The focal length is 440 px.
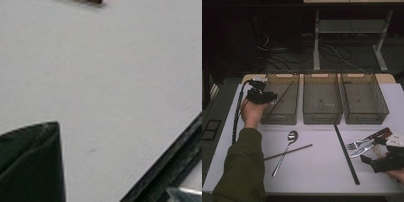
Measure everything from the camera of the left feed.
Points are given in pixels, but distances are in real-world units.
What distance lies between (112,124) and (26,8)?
0.122m

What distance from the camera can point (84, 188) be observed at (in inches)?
7.09

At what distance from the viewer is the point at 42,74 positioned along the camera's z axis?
0.785 feet

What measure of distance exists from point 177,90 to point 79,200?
65mm

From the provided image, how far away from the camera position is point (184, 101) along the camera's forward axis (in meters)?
0.195

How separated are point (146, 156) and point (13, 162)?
0.111 m

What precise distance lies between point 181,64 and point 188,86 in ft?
0.053

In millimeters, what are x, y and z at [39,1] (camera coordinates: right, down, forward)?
(-36, -62, 292)

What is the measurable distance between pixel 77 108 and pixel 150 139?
0.140ft

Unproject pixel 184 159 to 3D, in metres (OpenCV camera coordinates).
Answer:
(0.033, 0.023, 0.172)

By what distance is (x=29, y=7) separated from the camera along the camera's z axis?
291 millimetres

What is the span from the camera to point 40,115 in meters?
0.218

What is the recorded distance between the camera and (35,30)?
27.0cm

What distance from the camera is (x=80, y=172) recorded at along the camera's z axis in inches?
7.33

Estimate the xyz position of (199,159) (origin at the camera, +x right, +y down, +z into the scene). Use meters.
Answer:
(0.039, 0.023, 0.171)

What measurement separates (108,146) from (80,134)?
0.016 metres

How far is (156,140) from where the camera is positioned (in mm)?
184

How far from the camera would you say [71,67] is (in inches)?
9.33
